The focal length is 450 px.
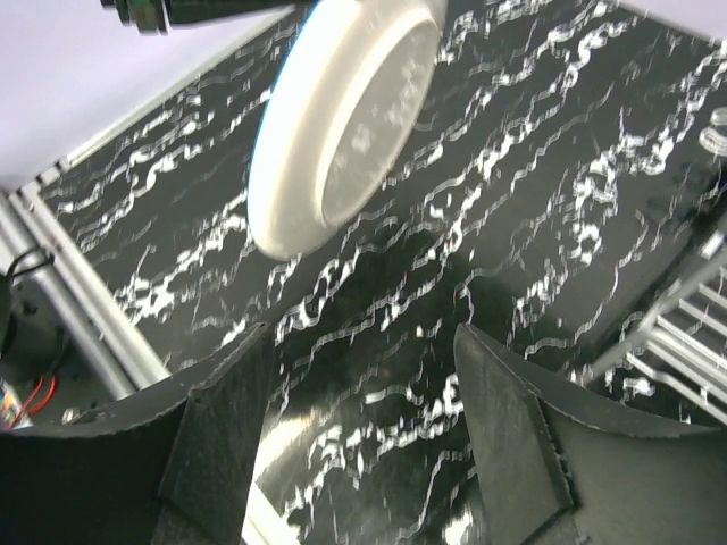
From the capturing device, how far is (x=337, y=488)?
36.5 cm

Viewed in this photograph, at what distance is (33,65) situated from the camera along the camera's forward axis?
1.810ft

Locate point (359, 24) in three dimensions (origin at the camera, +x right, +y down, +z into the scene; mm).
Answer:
(-4, -115, 201)

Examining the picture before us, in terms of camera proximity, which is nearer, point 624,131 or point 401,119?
point 401,119

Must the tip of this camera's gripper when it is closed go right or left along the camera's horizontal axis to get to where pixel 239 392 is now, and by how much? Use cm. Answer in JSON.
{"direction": "left", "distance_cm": 3.0}

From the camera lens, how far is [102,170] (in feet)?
1.827

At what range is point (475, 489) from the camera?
0.352 metres

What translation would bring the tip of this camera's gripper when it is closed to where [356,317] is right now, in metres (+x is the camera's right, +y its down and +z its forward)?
(-0.010, 0.019, 0.280)

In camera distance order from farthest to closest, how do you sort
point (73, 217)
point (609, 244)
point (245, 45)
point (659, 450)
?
point (245, 45), point (73, 217), point (609, 244), point (659, 450)

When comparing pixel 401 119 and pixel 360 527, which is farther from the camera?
pixel 360 527

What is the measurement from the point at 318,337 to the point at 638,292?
299mm

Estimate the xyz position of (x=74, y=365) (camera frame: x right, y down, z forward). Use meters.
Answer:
(-0.292, 0.087, 0.437)

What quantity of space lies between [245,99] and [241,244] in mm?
222

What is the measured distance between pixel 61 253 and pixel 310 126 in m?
0.444

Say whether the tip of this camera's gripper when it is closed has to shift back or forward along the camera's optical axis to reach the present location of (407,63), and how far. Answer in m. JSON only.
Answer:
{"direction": "forward", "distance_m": 0.099}

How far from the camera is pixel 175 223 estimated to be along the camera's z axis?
0.507 meters

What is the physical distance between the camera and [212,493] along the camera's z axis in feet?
0.302

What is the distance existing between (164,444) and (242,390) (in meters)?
0.043

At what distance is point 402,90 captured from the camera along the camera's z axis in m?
0.263

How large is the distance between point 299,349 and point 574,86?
435 millimetres

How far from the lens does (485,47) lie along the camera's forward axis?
56.6 centimetres

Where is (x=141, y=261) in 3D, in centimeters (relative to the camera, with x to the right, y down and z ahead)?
(-25.1, -1.7, 48.9)

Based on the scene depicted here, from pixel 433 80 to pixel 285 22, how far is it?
0.252m

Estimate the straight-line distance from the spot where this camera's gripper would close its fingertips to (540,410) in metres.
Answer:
0.077

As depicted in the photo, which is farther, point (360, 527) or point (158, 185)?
point (158, 185)

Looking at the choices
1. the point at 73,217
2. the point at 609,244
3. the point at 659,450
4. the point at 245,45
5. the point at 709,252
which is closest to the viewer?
the point at 659,450

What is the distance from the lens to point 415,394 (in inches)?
15.36
